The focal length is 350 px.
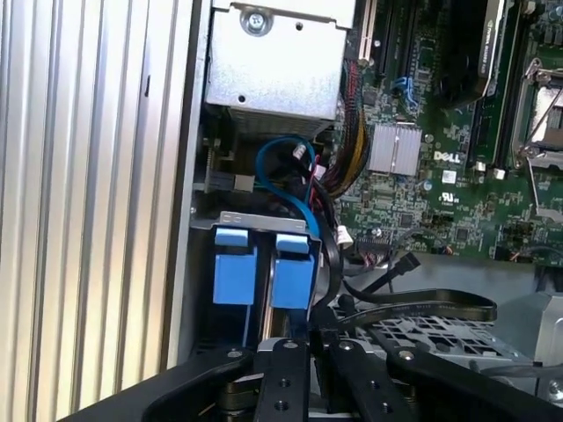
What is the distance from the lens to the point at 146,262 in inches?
12.94

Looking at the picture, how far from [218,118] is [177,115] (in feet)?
0.501

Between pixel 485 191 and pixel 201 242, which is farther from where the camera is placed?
pixel 485 191

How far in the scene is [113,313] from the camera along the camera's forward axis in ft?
1.080

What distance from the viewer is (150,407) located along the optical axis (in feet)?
0.275

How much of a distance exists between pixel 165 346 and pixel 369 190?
220 millimetres

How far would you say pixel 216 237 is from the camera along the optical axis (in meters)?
0.171

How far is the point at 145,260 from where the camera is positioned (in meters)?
0.328

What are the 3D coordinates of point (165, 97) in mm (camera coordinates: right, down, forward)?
(-107, -108, 318)

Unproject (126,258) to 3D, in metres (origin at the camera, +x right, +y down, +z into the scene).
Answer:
(-0.147, 0.041, 0.326)

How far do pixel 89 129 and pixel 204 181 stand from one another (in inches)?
7.62

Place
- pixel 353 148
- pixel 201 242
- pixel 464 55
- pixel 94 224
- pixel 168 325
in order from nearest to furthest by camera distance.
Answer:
pixel 168 325, pixel 201 242, pixel 353 148, pixel 464 55, pixel 94 224

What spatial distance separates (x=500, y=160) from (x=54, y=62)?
412 mm

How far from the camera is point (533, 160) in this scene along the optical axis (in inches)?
12.58

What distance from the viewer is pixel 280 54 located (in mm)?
161

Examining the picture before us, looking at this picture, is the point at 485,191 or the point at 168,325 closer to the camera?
the point at 168,325

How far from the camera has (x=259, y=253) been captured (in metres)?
0.188

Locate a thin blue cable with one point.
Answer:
(259,163)
